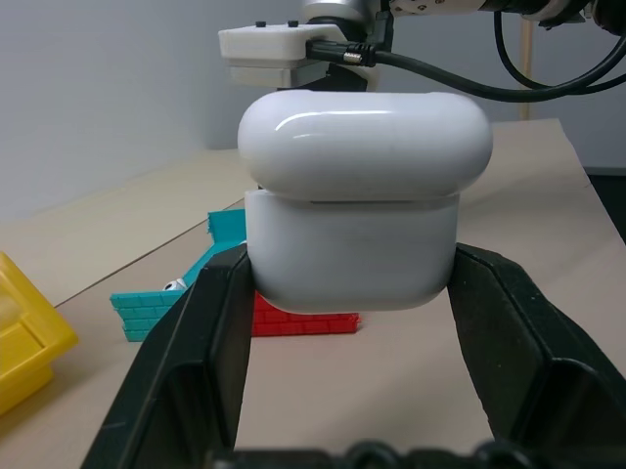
For my depth test, please say which of pixel (66, 337) and the white case located at (360, 200) is the farther object.
=> pixel (66, 337)
I need to know: is pixel (499, 273) over 47 millimeters from the camera? Return a boolean.
=> True
How far apart are the white case located at (360, 200) and pixel (398, 285) in real space, point to point, in mm? Number only.
=> 22
How far apart are pixel (66, 337) and pixel (290, 173) in real space, point to point, in mm? Number only.
=> 182
What's the spatial distance between pixel (622, 265) and pixel (43, 365), in mm? Number only.
=> 317
What's the distance to pixel (465, 148) from the camera position, in mm? Number only.
=> 71
